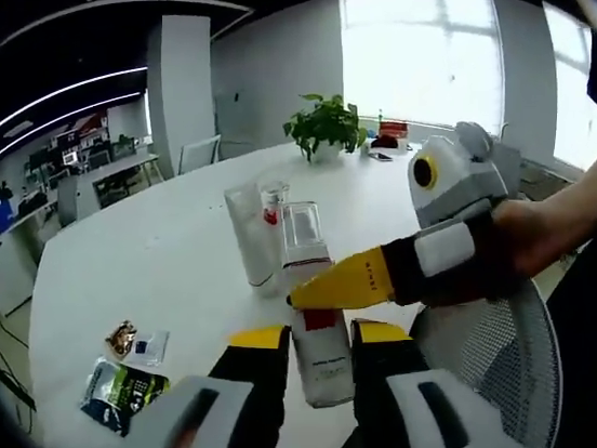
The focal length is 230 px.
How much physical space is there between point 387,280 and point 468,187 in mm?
91

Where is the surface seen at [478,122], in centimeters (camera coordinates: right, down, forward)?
(177.4, -99.0, 156.7)

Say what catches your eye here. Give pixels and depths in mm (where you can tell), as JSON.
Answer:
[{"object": "red collar", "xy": [273, 210]}, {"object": "red band", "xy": [316, 327]}, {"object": "round white table", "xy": [160, 251], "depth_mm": 481}, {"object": "potted green plant", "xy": [326, 129], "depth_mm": 951}]

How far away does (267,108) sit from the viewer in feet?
9.519

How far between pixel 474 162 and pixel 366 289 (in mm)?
122

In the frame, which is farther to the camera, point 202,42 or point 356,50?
point 202,42

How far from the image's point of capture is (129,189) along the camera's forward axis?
280.8 cm

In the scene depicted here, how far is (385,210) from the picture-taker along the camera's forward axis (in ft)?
1.984

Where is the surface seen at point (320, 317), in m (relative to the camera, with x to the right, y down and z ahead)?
(0.011, 0.046, 0.105)

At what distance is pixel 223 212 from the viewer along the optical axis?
65.1 centimetres

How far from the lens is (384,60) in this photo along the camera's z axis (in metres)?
1.845

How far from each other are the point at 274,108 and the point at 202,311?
9.984 feet

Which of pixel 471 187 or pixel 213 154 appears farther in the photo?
pixel 213 154

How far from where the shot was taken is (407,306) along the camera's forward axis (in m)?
0.312

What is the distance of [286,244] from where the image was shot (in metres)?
0.132

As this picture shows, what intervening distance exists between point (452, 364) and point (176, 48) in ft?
11.009

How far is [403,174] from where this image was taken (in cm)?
88.8

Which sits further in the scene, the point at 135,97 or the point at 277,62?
the point at 135,97
